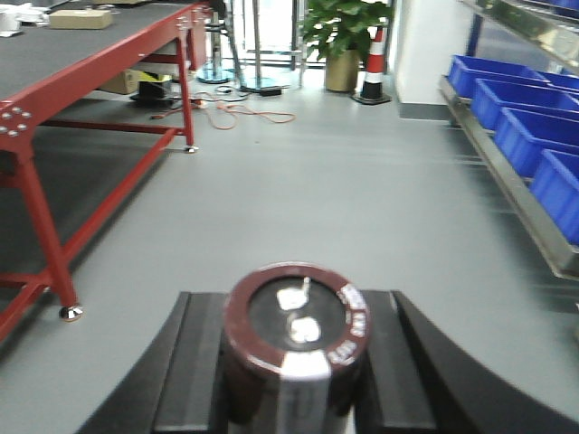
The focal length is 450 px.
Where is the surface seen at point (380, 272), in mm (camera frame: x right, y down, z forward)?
(362, 282, 1768)

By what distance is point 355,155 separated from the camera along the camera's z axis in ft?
8.56

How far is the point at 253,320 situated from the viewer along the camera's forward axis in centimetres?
9.3

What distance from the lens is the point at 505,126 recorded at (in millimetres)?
1879

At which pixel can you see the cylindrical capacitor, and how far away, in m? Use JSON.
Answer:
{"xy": [297, 338], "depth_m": 0.090}

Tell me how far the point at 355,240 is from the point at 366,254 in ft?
0.34

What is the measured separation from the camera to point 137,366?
9.2cm

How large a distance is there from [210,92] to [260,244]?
2019 mm

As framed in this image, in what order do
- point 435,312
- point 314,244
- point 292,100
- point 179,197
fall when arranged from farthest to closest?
point 292,100, point 179,197, point 314,244, point 435,312

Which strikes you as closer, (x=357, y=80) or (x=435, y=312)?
(x=435, y=312)

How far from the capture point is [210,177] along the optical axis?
2.41m

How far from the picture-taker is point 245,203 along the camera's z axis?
2176 mm

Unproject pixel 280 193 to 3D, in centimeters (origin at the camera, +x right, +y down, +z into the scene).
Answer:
(-4.7, -4.0, 225.5)

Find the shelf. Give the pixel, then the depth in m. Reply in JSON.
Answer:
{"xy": [507, 172], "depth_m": 1.762}

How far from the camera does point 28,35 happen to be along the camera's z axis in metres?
1.69

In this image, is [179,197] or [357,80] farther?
[357,80]

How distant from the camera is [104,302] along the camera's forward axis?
5.373 feet

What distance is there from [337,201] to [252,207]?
1.377 ft

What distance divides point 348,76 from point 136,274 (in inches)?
91.87
